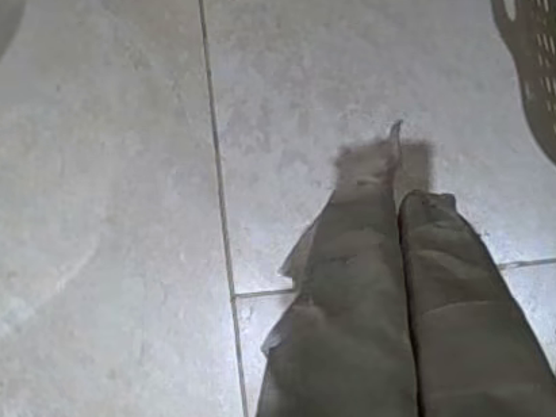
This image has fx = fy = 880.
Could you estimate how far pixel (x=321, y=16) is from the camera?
The depth is 74 cm.
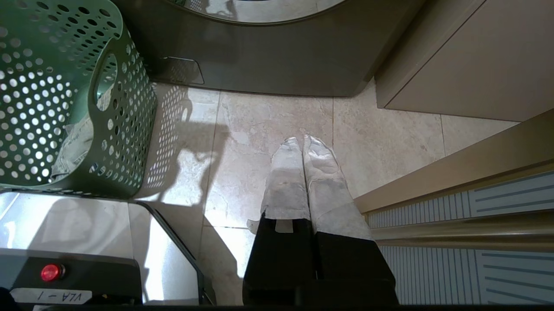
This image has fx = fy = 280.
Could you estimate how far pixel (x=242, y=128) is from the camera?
The depth is 78 cm.
